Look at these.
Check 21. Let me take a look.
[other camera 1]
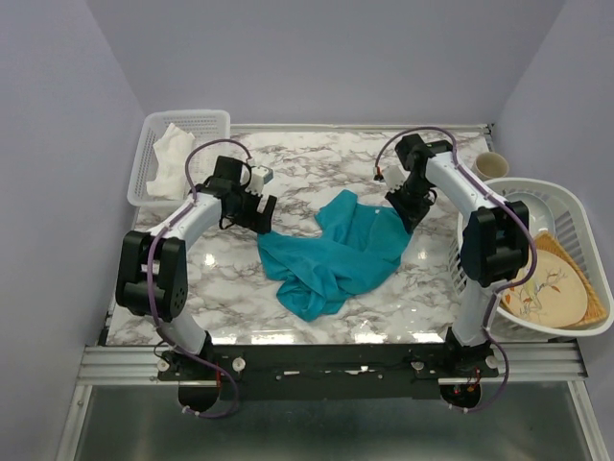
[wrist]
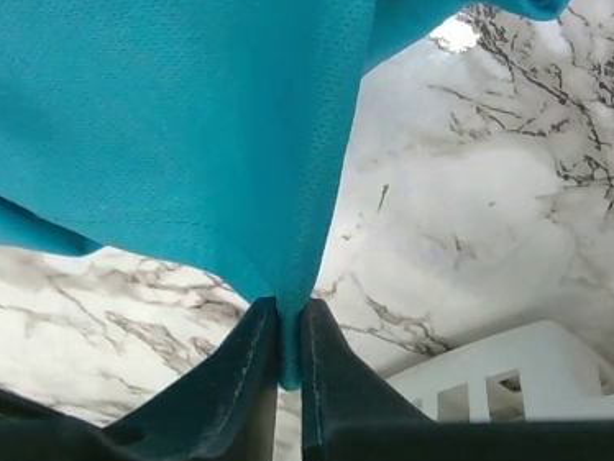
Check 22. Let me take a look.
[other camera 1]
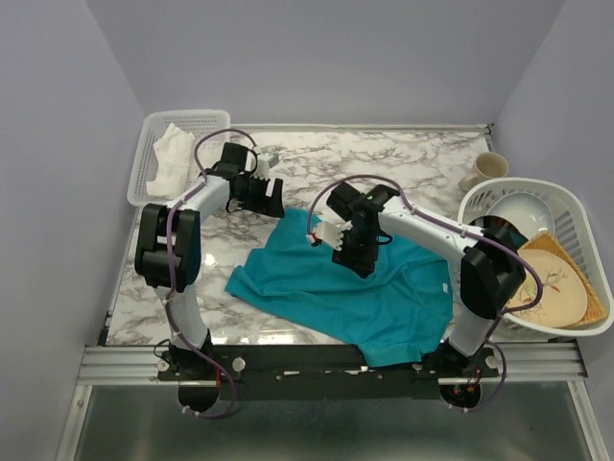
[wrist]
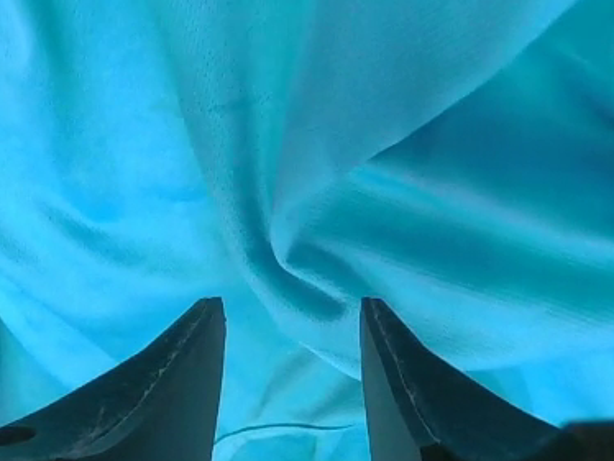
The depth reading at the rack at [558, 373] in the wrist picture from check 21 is 23 centimeters.
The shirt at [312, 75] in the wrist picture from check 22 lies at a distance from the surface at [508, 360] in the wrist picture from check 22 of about 11 centimeters.
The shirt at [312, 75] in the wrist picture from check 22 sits 17 centimeters from the camera.
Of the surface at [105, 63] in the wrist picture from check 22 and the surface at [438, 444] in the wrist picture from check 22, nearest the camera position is the surface at [438, 444] in the wrist picture from check 22.
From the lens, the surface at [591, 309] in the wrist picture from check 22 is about 20 centimeters away.
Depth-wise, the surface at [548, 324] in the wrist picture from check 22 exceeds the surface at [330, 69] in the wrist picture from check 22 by 3 centimeters.
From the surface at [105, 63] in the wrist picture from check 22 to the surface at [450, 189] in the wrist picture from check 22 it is 11 centimeters.
